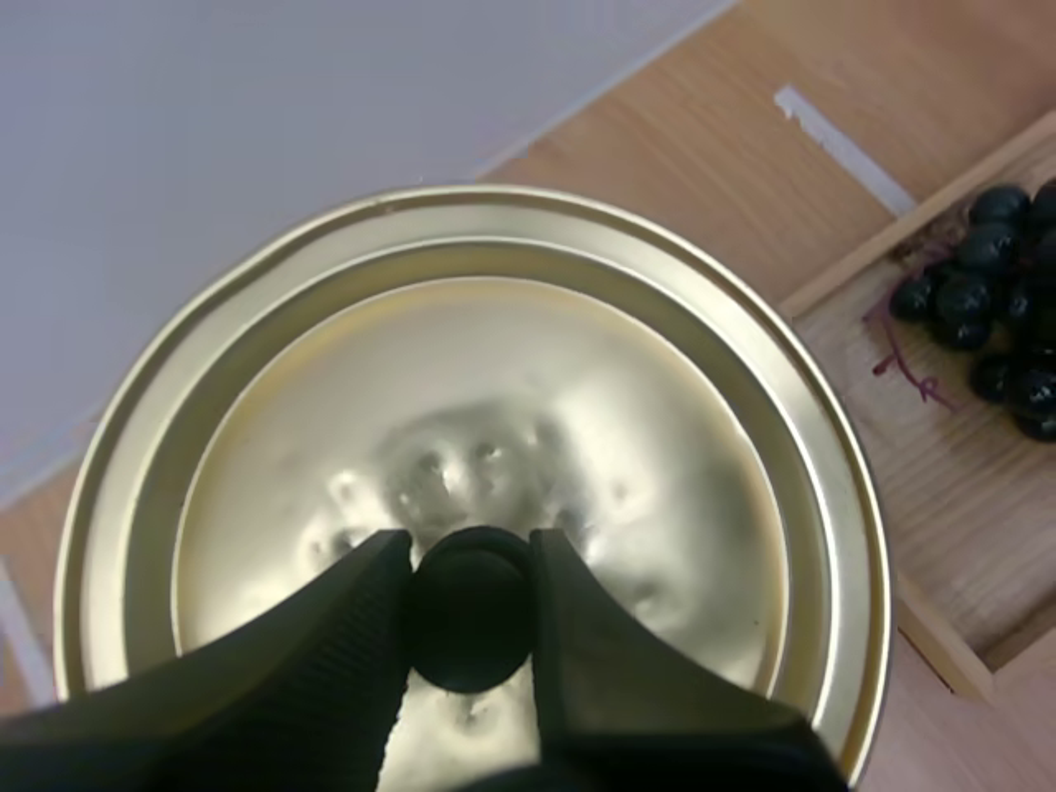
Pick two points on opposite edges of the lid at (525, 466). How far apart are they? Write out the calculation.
True size ≈ 16.5 cm
Endpoints: (102, 420), (875, 504)
Size in the image = √((875 − 102)² + (504 − 420)²) = 778 px
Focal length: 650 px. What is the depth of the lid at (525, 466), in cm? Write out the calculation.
Depth = focal length × true size / size in the image = 650 × 16.5 / 778 = 13.8 cm
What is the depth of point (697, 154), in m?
0.320
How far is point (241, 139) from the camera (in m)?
0.354
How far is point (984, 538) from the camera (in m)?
0.251
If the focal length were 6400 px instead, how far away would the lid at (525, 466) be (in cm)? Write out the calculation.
Depth = focal length × true size / size in the image = 6400 × 16.5 / 778 = 135.7 cm
